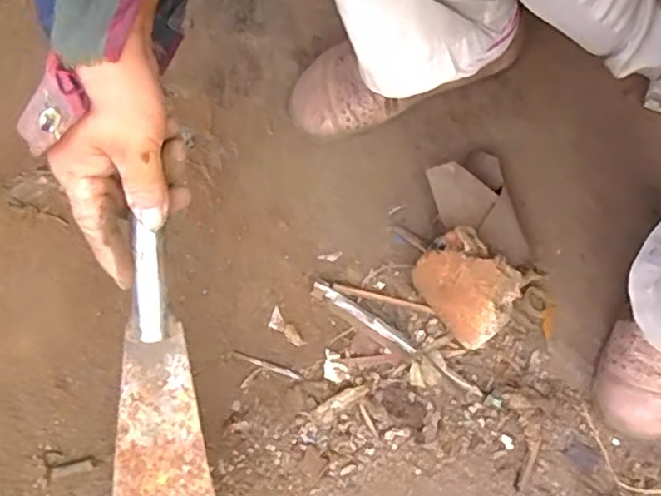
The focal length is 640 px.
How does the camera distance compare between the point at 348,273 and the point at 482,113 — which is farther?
the point at 482,113

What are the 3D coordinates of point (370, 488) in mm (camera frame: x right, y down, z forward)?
(31, 183, 484)

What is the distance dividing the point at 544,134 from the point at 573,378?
24.2 cm

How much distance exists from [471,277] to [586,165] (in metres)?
0.220

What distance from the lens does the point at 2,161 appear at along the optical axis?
585 millimetres

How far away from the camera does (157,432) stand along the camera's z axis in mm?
405

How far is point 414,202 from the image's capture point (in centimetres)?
57.1

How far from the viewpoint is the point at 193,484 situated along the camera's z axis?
40.8 centimetres

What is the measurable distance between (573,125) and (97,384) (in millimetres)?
496

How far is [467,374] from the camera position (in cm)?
51.6

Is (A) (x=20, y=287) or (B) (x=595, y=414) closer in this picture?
(B) (x=595, y=414)

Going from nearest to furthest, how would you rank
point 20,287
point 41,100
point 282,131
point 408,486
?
point 41,100 < point 408,486 < point 20,287 < point 282,131

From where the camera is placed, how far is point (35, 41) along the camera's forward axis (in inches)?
25.22

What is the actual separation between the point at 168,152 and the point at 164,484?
0.207m

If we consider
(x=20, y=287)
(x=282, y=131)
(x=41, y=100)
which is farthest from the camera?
(x=282, y=131)

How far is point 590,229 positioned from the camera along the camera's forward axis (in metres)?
0.581

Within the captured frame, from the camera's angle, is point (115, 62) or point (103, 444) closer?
point (115, 62)

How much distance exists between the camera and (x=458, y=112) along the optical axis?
0.600m

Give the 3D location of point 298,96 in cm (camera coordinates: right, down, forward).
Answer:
(-2.9, -13.9, 58.5)

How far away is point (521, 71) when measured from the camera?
0.625 m

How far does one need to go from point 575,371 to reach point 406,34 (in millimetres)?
305

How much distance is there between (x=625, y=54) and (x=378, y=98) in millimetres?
208

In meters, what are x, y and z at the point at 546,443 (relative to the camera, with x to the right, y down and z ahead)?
(0.168, 0.152, 0.485)
